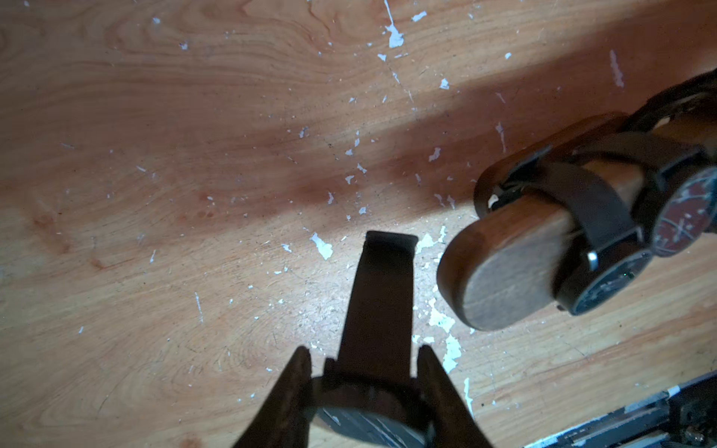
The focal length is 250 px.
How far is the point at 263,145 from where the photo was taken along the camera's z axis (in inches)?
6.45

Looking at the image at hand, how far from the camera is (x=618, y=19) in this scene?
18.5 centimetres

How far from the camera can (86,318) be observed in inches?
6.48

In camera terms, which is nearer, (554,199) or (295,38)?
(554,199)

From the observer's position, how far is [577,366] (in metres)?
0.230

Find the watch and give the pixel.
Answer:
(382,295)

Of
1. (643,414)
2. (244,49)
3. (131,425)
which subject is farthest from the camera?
(643,414)

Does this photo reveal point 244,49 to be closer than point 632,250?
No

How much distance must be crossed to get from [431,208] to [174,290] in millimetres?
187

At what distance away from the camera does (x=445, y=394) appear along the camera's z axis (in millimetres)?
70

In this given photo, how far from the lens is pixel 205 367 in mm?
181

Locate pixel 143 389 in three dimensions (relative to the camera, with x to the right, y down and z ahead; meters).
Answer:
(-0.155, 0.115, 0.177)

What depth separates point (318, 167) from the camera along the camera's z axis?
0.171 m

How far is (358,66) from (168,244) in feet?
0.545

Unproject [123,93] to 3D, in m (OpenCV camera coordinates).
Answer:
(-0.142, -0.068, 0.148)

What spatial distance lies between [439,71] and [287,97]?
104 millimetres

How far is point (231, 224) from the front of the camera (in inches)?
6.64
